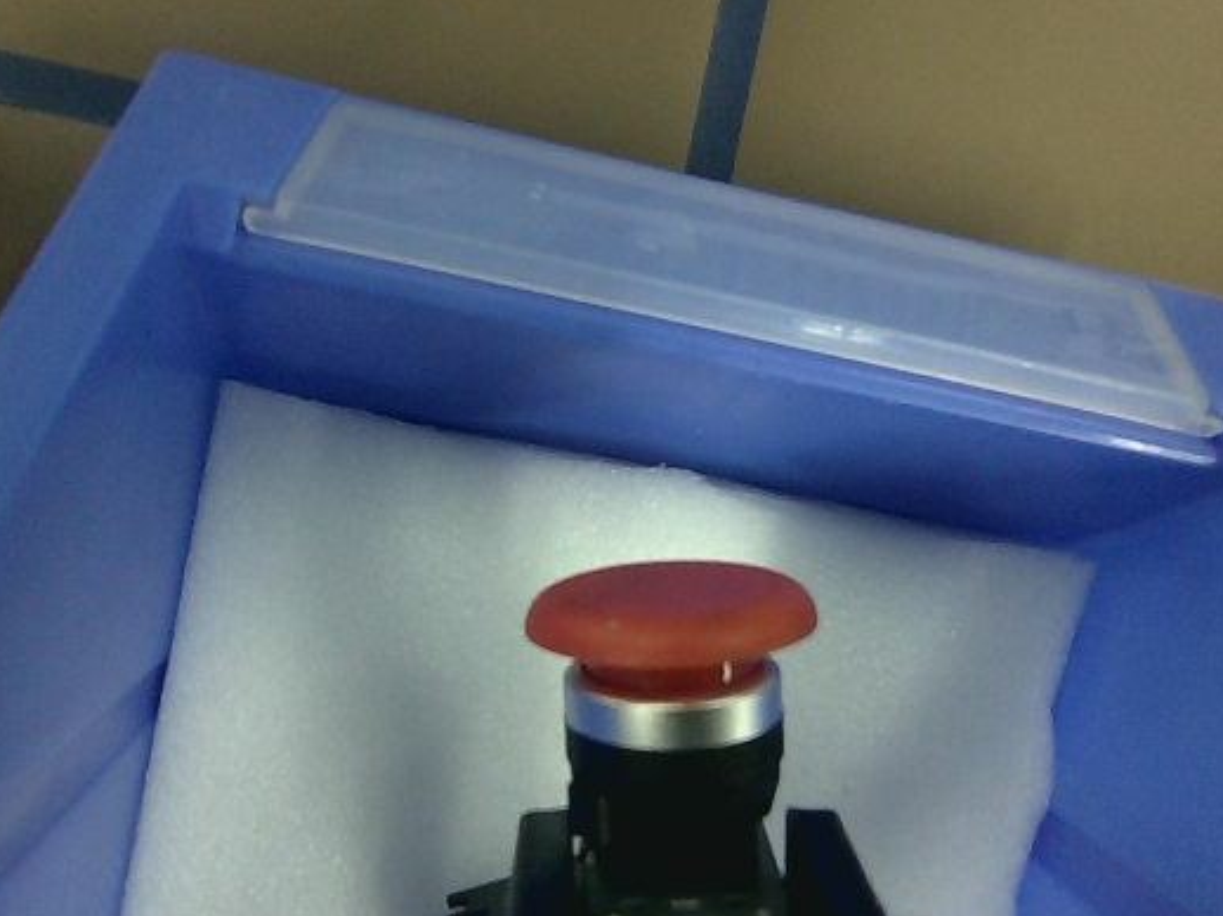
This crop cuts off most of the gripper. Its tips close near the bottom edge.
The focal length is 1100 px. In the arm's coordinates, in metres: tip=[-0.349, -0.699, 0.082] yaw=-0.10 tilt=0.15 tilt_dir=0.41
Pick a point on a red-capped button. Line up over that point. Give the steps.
Red-capped button: pixel (664, 624)
Where the gripper would land: (679, 879)
Error right in the image ≈ -0.005 m
Error up in the image ≈ 0.042 m
Image right, in the arm's axes = (cos(yaw), sin(yaw)) = (cos(-0.10), sin(-0.10)) = (0.995, -0.100)
Image up, in the arm's axes = (-sin(yaw), cos(yaw)) = (0.100, 0.995)
Move = error right × image right + error up × image up = -0.005 × (0.995, -0.100) + 0.042 × (0.100, 0.995) = (-0.001, 0.042) m
Goal = tip + move = (-0.349, -0.699) + (-0.001, 0.042) = (-0.350, -0.657) m
Length of the move = √((-0.001)² + 0.042²) = 0.042 m
Already lined up (within 0.02 m)? 0.042 ≥ 0.02, so no
